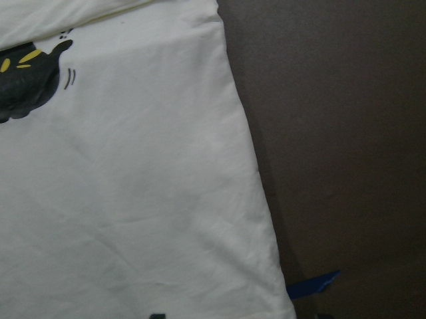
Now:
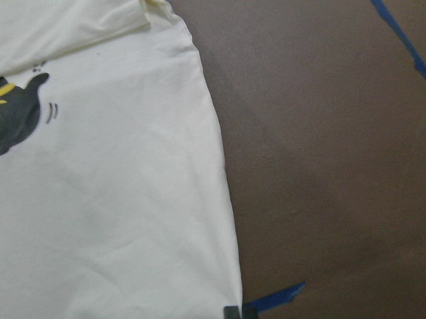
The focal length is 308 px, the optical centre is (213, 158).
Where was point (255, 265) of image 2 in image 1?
[284, 249]
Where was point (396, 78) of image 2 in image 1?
out of view
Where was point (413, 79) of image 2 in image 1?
out of view
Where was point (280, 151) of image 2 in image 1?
[317, 126]
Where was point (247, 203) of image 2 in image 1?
[278, 182]
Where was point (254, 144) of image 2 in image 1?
[288, 118]
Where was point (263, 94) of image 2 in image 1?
[301, 64]
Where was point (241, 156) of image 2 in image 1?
[273, 131]
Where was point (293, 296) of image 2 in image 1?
[325, 285]
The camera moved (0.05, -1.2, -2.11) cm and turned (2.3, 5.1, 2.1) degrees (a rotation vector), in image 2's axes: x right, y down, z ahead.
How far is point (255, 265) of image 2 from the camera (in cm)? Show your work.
In image 1: (284, 249)
Lens distortion: small
Corrected for the turn = (284, 249) rotated by (-2.3, -5.1, -2.1) degrees = (260, 259)
Shift in y = 259 - 265 = -6 px, too small to triangulate
Depth ≈ 25.5 cm
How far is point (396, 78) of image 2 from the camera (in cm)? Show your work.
In image 1: out of view, so can't triangulate
Depth ≈ 28.7 cm
